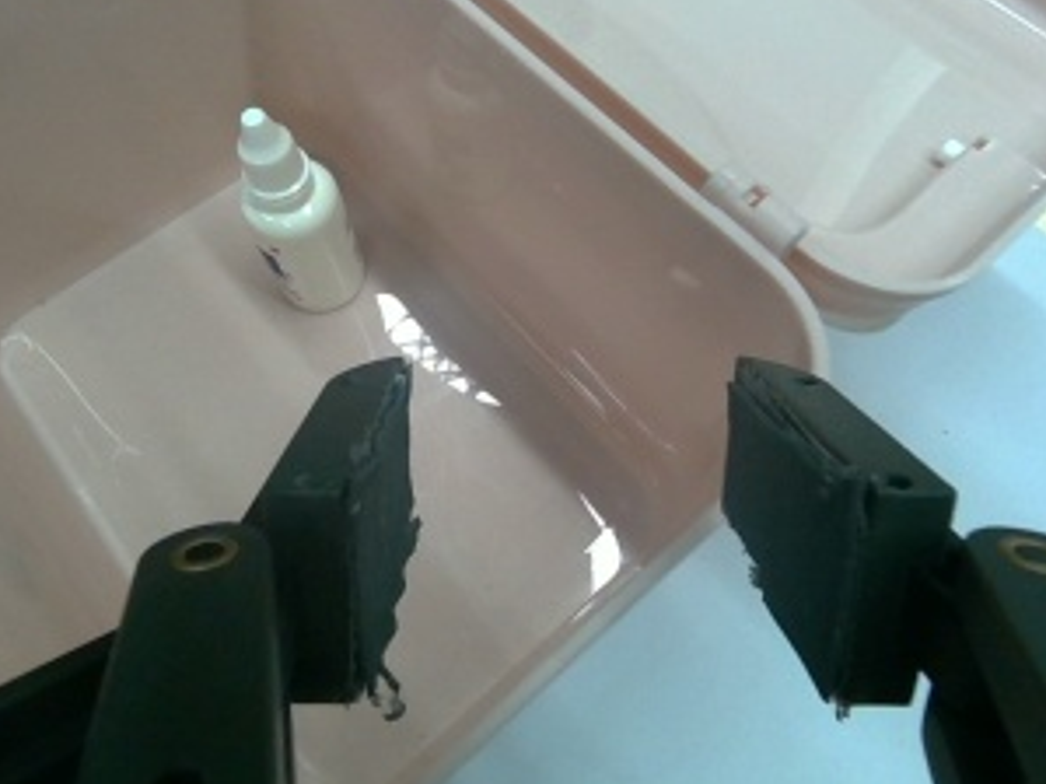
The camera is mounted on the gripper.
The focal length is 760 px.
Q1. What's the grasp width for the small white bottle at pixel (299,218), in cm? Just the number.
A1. 3

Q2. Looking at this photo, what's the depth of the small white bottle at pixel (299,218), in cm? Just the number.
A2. 23

